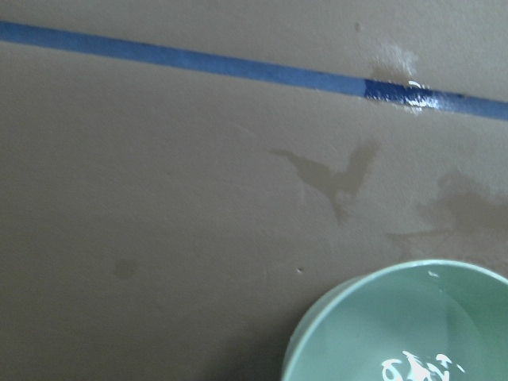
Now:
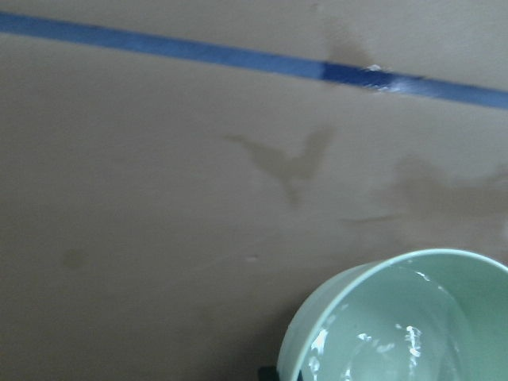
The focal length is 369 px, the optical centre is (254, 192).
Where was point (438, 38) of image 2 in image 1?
[477, 57]
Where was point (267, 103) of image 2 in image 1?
[311, 119]
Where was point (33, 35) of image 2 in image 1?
[85, 52]
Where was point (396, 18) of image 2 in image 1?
[435, 38]
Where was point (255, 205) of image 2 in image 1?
[301, 219]
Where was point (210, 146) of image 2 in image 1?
[257, 161]
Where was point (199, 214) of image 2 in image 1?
[246, 229]
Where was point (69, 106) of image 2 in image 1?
[119, 121]
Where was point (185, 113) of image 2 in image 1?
[232, 128]
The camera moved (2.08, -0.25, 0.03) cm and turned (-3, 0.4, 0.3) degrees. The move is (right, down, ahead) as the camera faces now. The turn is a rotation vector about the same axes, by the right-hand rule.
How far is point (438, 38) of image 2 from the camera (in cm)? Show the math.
In image 1: (477, 57)
Lens distortion: small
Corrected for the turn = (477, 57) rotated by (3, -0.4, -0.3) degrees = (477, 34)
Parallax in x = 477 - 438 = 39 px
Pixels from centre = 477 - 254 = 223 px
Depth = (focal length × move right - pixels from centre × move ahead) / parallax = (369 × 2.08 - 223 × 0.03) / 39 = (767.52 - 6.69) / 39 = 760.83 / 39 = 19.5 cm
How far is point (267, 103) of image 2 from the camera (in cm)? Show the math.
In image 1: (311, 119)
Lens distortion: small
Corrected for the turn = (311, 119) rotated by (3, -0.4, -0.3) degrees = (309, 98)
Parallax in x = 309 - 267 = 42 px
Pixels from centre = 309 - 254 = 55 px
Depth = (focal length × move right - pixels from centre × move ahead) / parallax = (369 × 2.08 - 55 × 0.03) / 42 = (767.52 - 1.65) / 42 = 765.87 / 42 = 18.2 cm
